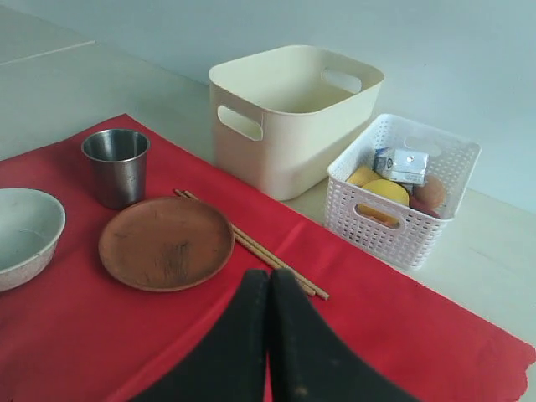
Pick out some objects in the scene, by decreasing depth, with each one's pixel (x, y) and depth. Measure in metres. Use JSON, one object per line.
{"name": "white perforated basket", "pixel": [453, 158], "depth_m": 0.604}
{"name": "brown round fruit", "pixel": [432, 194], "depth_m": 0.562}
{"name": "metal cup", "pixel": [117, 157], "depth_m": 0.547}
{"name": "white small carton", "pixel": [399, 165], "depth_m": 0.542}
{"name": "yellow lemon", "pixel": [389, 189], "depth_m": 0.531}
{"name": "cream plastic bin", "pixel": [280, 116], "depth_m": 0.481}
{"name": "brown plate", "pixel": [164, 244], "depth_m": 0.475}
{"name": "white bowl", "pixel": [32, 221], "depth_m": 0.468}
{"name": "wooden chopstick", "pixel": [310, 288], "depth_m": 0.446}
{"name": "red cloth", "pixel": [74, 332], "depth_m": 0.385}

